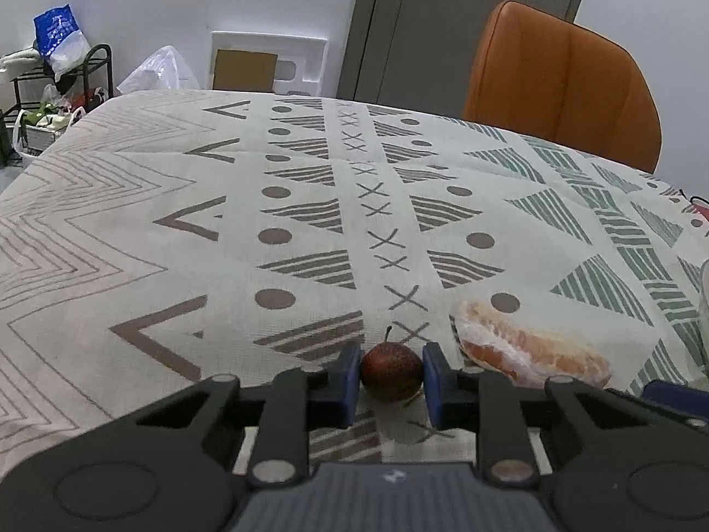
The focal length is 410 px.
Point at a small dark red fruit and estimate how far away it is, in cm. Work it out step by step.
Pixel: (391, 370)
Edge pixels: (369, 392), (412, 351)
Size in pixels = sqrt((412 - 369)^2 + (392 - 351)^2) = 59 px
Real size: about 2.0 cm
Depth = focal length * real size / size in pixels = 410 * 2.0 / 59 = 13.9 cm
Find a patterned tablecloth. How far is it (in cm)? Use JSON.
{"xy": [289, 230], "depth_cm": 21.3}
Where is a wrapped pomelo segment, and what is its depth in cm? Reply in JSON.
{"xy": [529, 353], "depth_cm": 16.9}
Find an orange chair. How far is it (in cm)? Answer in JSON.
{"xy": [557, 82], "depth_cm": 63.4}
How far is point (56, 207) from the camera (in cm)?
18.2
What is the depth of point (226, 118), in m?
0.306
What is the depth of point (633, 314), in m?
0.225
